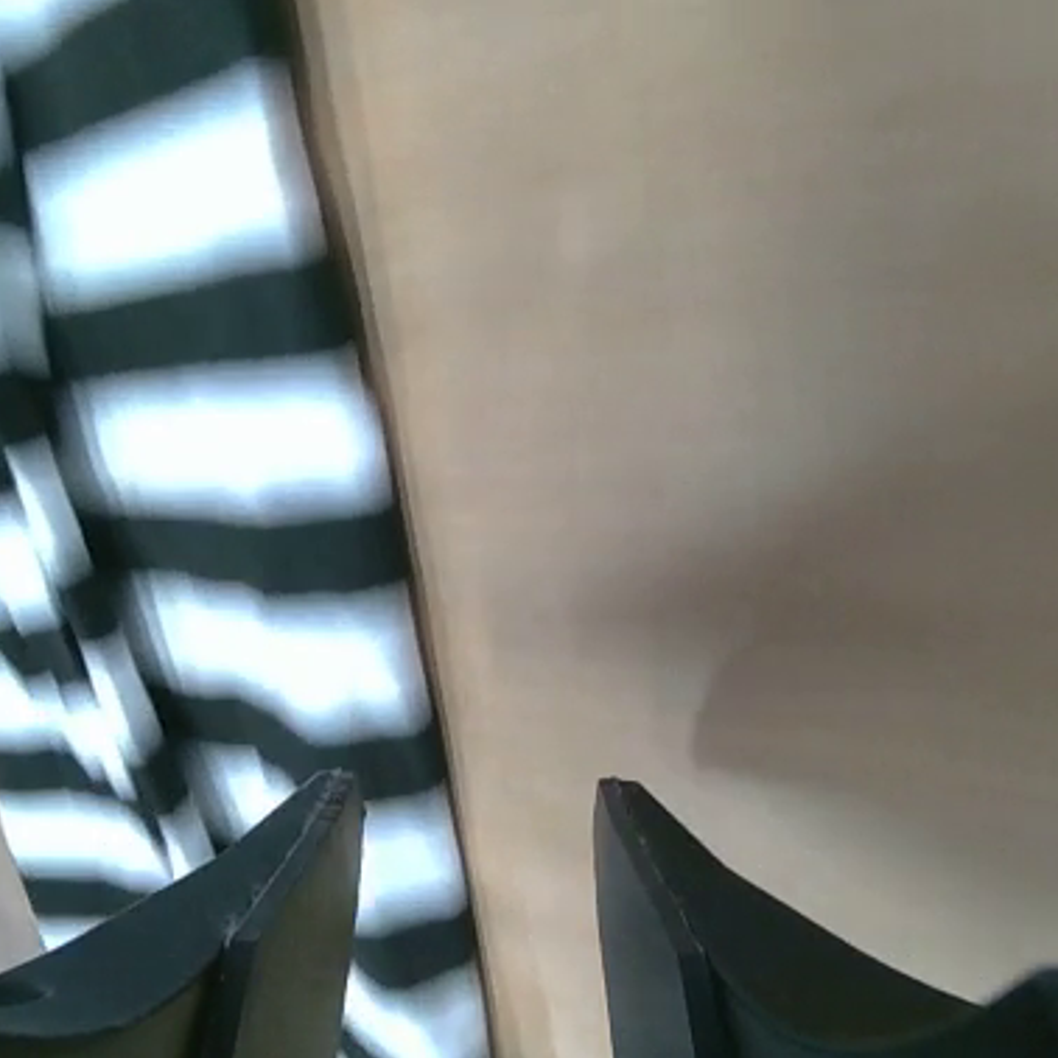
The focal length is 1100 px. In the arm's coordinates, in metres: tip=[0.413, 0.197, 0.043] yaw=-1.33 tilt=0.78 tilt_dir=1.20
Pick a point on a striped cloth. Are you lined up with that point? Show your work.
Striped cloth: pixel (12, 230)
Spot straight below the gripper: (576, 727)
Gap right in the picture ~ -0.109 m
Gap up in the picture ~ 0.066 m
Picture right, in the arm's axes = (cos(yaw), sin(yaw)) = (cos(-1.33), sin(-1.33)) = (0.238, -0.971)
Picture up, in the arm's axes = (-sin(yaw), cos(yaw)) = (0.971, 0.238)
Move = gap right * picture right + gap up * picture up = -0.109 * (0.238, -0.971) + 0.066 * (0.971, 0.238) = (0.038, 0.122) m
Goal = tip + move = (0.413, 0.197) + (0.038, 0.122) = (0.451, 0.319) m
Distance to move = sqrt(0.038**2 + 0.122**2) = 0.128 m
Lined up (within 0.02 m)? 0.128 >= 0.02, so no
